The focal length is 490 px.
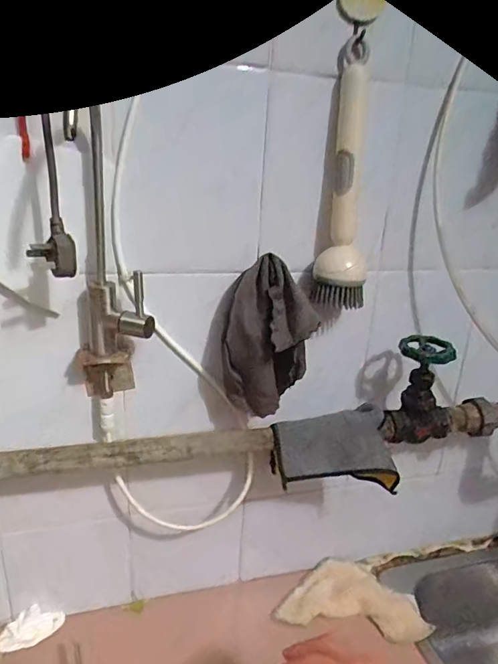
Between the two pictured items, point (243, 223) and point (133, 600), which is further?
point (133, 600)

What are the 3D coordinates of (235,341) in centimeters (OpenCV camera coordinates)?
(-1.3, 0.9, 50.0)

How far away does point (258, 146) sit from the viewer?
482mm

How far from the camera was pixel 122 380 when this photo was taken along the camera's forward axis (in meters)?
0.53

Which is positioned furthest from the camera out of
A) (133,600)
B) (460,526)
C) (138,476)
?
(460,526)

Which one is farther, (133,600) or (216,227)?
(133,600)

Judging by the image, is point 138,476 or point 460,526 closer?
point 138,476

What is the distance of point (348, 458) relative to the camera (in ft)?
1.75

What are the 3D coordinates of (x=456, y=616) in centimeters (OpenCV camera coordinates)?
(34.1, 46.6, 79.7)

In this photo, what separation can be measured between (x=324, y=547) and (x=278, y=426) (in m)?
0.29

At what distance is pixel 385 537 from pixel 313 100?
62.5cm

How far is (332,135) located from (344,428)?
0.31 meters

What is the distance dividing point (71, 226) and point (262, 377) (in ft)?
0.79

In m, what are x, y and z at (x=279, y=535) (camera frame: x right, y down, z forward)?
(0.043, 0.287, 0.684)

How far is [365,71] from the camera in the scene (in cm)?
45.6

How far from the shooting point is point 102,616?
62.6cm

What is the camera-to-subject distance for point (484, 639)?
2.584 feet

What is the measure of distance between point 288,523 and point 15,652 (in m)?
0.37

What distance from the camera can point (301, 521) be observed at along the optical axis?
2.244 ft

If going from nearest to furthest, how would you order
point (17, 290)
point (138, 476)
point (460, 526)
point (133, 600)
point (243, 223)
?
point (17, 290), point (243, 223), point (138, 476), point (133, 600), point (460, 526)

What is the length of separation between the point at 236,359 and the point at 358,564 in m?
0.43

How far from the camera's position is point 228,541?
0.66 meters

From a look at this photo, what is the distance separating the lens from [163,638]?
24.76 inches
